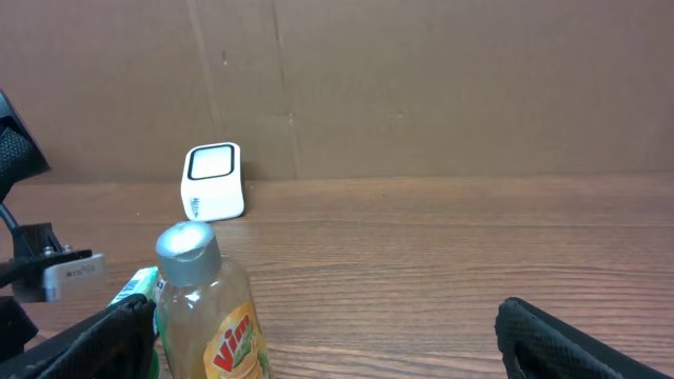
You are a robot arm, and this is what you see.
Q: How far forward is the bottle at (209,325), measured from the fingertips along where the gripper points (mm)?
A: 69 millimeters
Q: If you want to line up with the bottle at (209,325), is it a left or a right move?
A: Left
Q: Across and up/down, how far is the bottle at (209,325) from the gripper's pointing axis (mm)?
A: Left 70 millimeters / down 78 millimeters
